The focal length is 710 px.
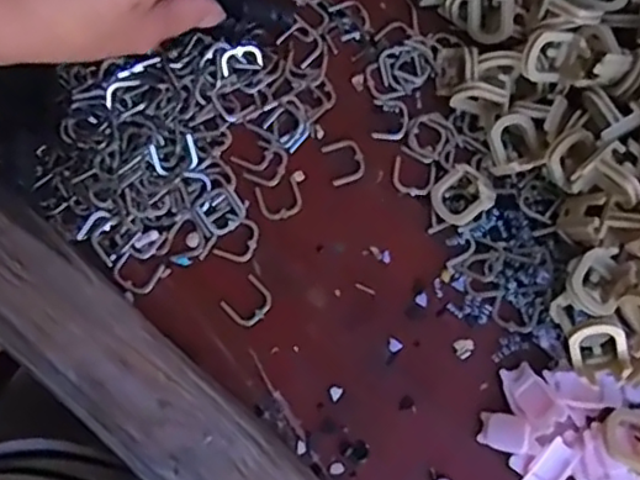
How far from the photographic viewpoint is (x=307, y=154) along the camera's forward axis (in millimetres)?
317

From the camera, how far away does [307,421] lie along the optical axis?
11.54 inches

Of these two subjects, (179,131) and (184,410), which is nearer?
(184,410)

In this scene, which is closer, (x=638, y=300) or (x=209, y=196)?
(x=638, y=300)

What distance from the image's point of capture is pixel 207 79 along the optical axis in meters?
0.314

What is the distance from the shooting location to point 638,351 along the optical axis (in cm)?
27.4

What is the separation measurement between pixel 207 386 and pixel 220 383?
1.5cm

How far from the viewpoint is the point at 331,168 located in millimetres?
315

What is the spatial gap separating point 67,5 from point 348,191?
137 millimetres

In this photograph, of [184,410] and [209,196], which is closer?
[184,410]

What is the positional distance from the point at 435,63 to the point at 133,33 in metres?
0.136

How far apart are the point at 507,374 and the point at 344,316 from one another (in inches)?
2.81

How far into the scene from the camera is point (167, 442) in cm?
27.6

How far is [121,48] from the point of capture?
0.850 feet

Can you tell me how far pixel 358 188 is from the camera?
1.031 feet

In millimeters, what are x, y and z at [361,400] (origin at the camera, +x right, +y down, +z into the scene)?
(17, 66, 294)

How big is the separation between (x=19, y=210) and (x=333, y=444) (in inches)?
6.46

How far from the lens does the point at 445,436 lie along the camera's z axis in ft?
0.955

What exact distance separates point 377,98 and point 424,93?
21mm

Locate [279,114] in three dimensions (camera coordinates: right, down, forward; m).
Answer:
(-0.018, -0.057, 0.319)

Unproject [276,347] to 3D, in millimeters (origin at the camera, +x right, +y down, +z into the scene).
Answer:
(-18, 45, 299)
